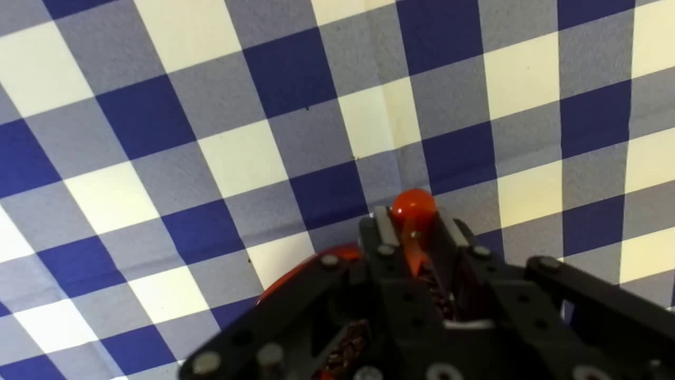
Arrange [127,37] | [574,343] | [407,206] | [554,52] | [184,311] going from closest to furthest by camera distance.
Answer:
1. [574,343]
2. [407,206]
3. [127,37]
4. [554,52]
5. [184,311]

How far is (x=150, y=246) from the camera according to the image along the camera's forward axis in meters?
0.266

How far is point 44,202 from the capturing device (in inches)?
9.71

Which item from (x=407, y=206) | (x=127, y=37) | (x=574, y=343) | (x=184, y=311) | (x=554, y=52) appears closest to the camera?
(x=574, y=343)

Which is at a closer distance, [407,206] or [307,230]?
[407,206]

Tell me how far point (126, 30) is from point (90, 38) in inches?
0.79

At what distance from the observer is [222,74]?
22.3 centimetres

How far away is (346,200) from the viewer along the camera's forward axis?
0.263 metres

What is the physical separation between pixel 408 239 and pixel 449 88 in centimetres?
11.8

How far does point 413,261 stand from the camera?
0.166m

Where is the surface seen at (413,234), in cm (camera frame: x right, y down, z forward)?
(3.2, 1.9, 16.2)

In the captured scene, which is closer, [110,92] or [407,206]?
[407,206]

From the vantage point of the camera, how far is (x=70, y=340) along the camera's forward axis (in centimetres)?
29.5

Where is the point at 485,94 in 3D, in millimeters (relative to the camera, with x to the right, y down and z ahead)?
(92, -59, 240)

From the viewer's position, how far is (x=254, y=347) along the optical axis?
0.087 metres

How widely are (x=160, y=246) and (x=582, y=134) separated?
294 millimetres

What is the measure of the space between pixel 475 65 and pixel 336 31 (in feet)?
0.283

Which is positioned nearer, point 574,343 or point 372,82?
point 574,343

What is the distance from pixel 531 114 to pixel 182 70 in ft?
0.705

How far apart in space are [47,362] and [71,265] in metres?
0.100

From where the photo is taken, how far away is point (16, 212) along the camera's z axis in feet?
0.813

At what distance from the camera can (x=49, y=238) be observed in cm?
25.7

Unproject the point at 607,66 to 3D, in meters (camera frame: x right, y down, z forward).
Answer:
(0.166, -0.076, 0.238)
